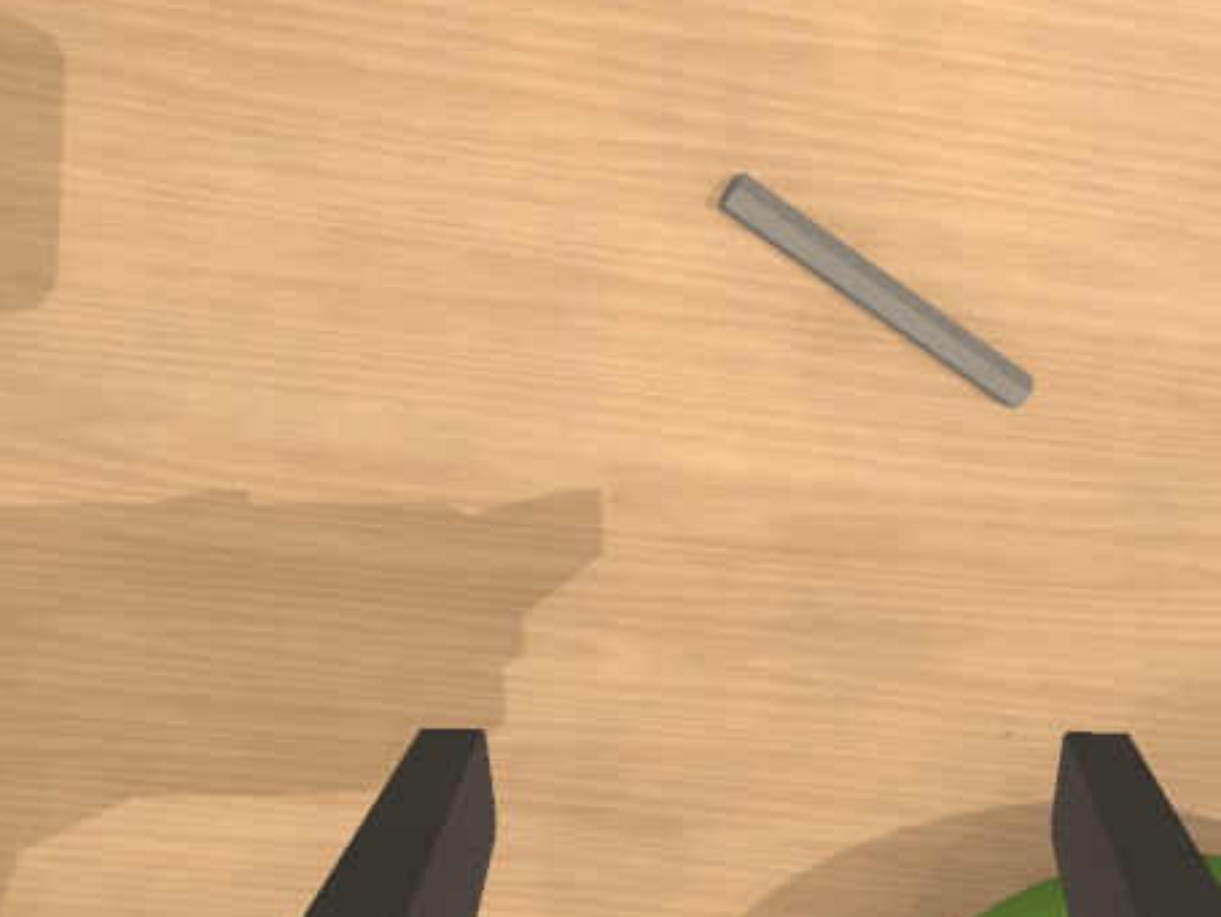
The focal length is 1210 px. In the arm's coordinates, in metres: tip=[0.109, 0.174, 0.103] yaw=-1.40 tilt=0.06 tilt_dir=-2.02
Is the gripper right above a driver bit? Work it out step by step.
Driver bit: at (875, 291)
Spot straight below the gripper: (749, 331)
Error right in the image: about 0.020 m
Error up in the image: about 0.010 m
Image right, in the arm's axes = (cos(yaw), sin(yaw)) = (cos(-1.40), sin(-1.40)) = (0.170, -0.985)
Image up, in the arm's axes = (-sin(yaw), cos(yaw)) = (0.985, 0.170)
Move = error right * image right + error up * image up = 0.020 * (0.170, -0.985) + 0.010 * (0.985, 0.170) = (0.013, -0.018) m
New position = tip + move = (0.109, 0.174) + (0.013, -0.018) = (0.122, 0.156) m
Distance to move = sqrt(0.013^2 + (-0.018)^2) = 0.022 m
Lined up (within 0.02 m)? 0.022 >= 0.02, so no
